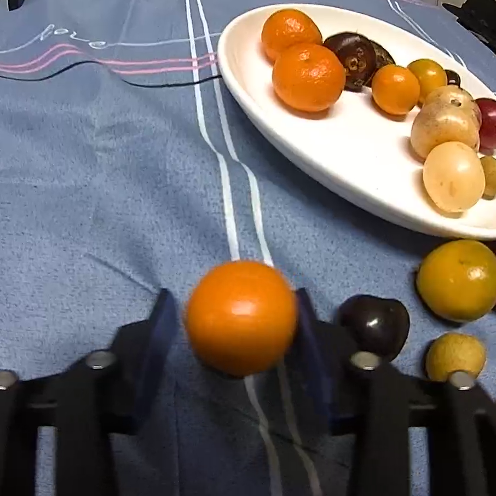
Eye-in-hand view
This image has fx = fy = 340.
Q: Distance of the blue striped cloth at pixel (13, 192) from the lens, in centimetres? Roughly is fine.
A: 15 cm
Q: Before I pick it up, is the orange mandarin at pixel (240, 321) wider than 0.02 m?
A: Yes
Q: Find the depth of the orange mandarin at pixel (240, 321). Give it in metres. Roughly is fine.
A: 0.10 m
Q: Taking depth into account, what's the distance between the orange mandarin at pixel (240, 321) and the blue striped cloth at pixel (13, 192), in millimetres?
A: 131 mm
